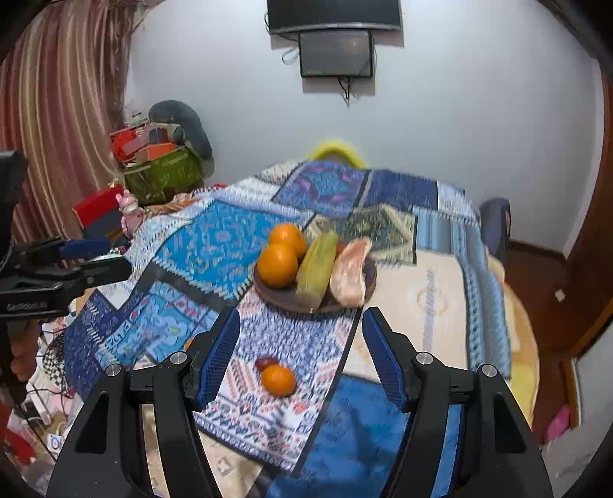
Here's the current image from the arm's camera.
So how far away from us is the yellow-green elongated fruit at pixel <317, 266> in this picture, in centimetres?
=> Roughly 30.1 centimetres from the viewpoint.
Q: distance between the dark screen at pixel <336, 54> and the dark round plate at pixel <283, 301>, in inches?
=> It comes to 49.7 inches.
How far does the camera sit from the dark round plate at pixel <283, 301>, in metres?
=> I'd say 0.320 metres.
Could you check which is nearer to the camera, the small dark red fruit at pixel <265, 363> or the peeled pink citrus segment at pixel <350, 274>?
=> The small dark red fruit, it seems.
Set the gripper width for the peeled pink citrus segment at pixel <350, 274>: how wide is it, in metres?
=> Looks like 0.041 metres.
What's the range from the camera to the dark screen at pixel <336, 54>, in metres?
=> Its depth is about 0.894 metres.
